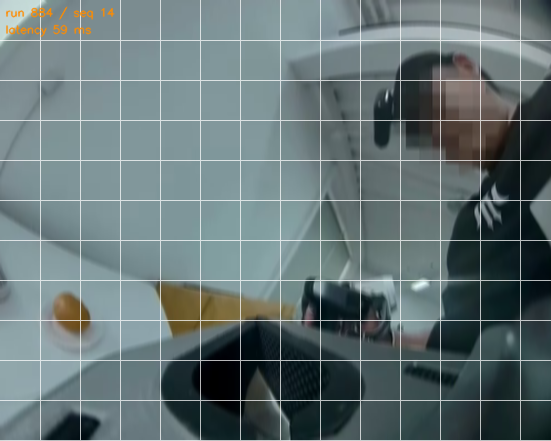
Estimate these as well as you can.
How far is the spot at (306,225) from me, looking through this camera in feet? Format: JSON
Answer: {"answer_ft": 5.6}
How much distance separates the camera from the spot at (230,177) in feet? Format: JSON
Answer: {"answer_ft": 3.1}
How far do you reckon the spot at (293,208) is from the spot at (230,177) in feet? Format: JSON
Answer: {"answer_ft": 2.3}
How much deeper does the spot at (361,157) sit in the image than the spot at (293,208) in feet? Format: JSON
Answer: {"answer_ft": 1.0}
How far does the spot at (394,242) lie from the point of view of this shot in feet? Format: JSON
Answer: {"answer_ft": 9.1}
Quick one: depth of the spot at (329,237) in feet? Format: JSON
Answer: {"answer_ft": 8.9}
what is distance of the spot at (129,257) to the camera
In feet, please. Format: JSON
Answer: {"answer_ft": 2.0}
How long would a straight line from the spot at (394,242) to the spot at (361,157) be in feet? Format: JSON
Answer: {"answer_ft": 6.1}
